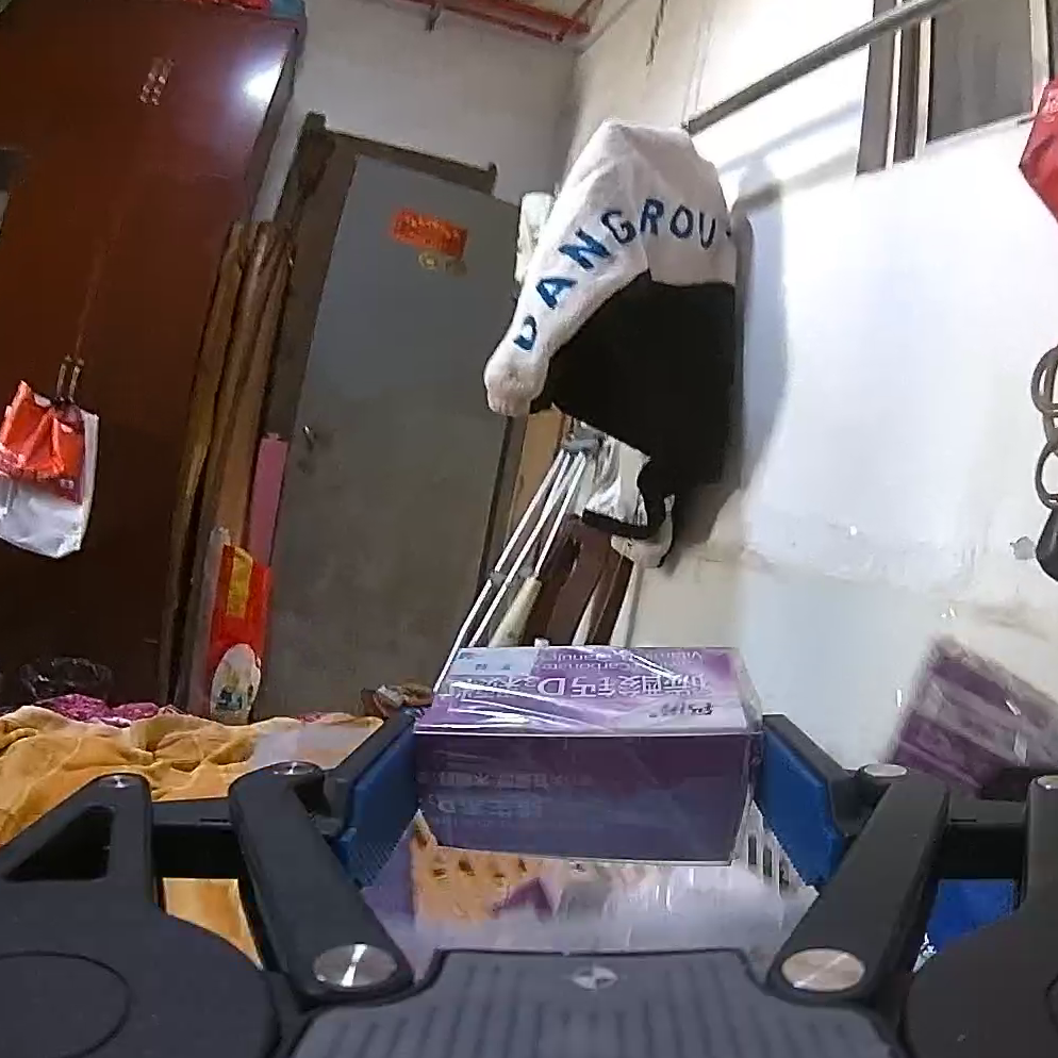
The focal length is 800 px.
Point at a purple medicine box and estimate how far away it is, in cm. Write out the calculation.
Pixel: (618, 754)
Edge pixels: (415, 752), (754, 755)
Size in pixels = sqrt((754 - 415)**2 + (755 - 752)**2) = 339 px
Physical size ~ 5.8 cm
Depth = focal length * physical size / size in pixels = 800 * 5.8 / 339 = 13.7 cm
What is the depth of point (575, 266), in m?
1.244
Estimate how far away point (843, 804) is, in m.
0.102
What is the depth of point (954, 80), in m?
1.096
